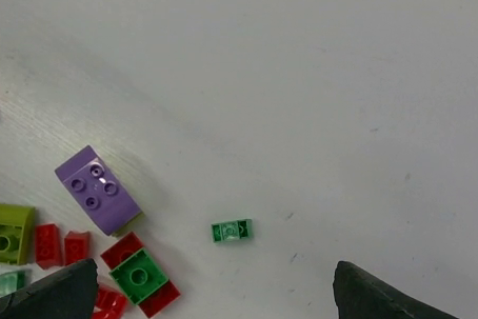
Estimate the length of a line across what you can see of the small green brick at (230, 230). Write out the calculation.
True span ≈ 3.4 cm
Edge pixels: (211, 233), (250, 228)
Span in pixels = √((250 - 211)² + (233 - 228)²) = 39 px
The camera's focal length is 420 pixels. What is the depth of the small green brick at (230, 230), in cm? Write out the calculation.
Distance from the camera = focal length · true span / span in pixels = 420 · 3.4 / 39 = 36.6 cm
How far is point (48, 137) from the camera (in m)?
0.345
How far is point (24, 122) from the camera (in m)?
0.343
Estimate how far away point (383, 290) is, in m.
0.112
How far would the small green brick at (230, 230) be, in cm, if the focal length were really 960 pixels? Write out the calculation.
Distance from the camera = focal length · true span / span in pixels = 960 · 3.4 / 39 = 83.7 cm
